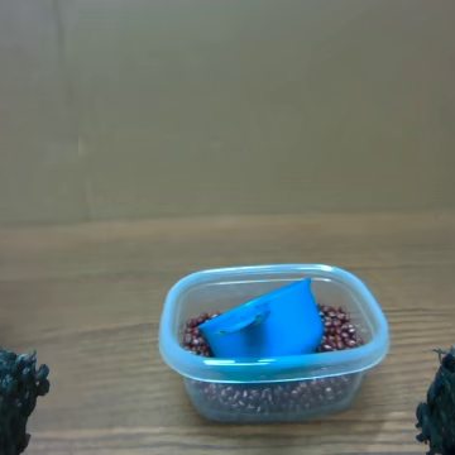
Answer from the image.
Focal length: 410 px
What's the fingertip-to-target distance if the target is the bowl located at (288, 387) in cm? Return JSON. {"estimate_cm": 19.4}
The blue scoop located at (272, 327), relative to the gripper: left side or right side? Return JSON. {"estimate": "right"}
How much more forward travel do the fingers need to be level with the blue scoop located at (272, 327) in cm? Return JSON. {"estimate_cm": 14.2}
